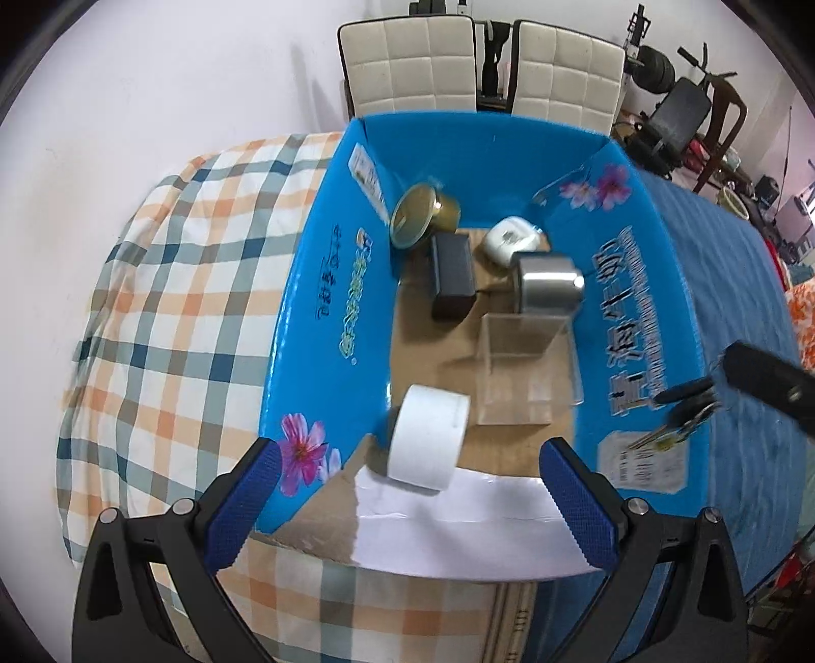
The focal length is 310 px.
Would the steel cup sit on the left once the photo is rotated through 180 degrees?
yes

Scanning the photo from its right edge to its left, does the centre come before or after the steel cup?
after

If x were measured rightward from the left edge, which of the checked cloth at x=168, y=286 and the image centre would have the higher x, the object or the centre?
the centre

